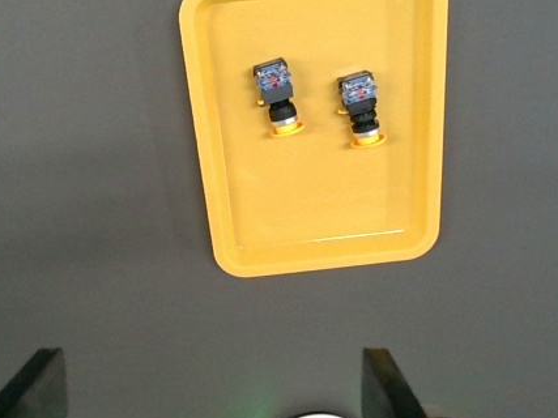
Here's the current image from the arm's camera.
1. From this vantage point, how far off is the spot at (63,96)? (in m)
0.529
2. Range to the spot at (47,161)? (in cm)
55.7
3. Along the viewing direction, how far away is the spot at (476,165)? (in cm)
61.0
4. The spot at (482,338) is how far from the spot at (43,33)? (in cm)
66.8
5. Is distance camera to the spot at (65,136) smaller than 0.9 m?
Yes.
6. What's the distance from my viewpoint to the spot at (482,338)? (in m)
0.716
